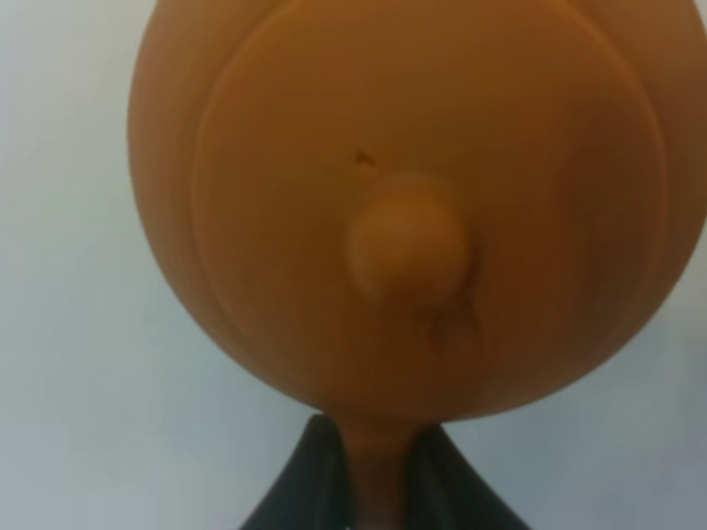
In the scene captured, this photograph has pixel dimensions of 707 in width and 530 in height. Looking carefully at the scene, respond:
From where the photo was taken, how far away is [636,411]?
0.613 feet

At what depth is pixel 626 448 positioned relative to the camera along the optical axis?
0.190m

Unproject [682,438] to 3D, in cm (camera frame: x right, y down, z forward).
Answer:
(8.7, 4.7, 17.9)

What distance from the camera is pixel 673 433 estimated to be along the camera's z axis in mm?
180

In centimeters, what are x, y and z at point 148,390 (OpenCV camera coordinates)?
(-6.5, 4.1, 21.7)

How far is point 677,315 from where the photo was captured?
0.176 m

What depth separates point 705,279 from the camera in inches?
6.67

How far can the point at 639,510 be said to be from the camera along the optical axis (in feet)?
0.624

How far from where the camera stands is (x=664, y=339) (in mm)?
179

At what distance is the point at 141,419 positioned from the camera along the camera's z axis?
0.718 feet

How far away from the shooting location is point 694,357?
17.4 cm
